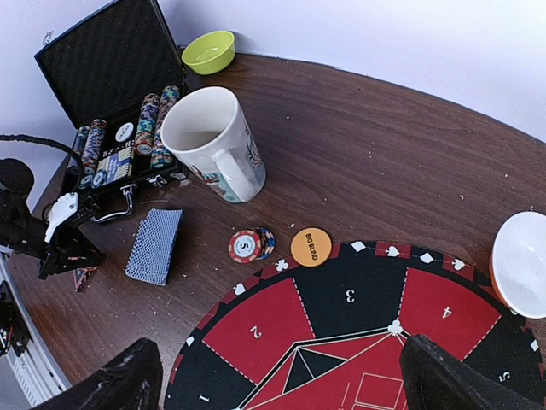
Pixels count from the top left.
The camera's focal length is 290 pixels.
Does the white patterned mug @ (206, 131) surpass 60 millimeters in width? (Y/N) -> Y.
Find the distance between the white patterned mug @ (206, 131) and the camera. Use a full sentence. -> The white patterned mug @ (206, 131) is at a depth of 343 millimeters.
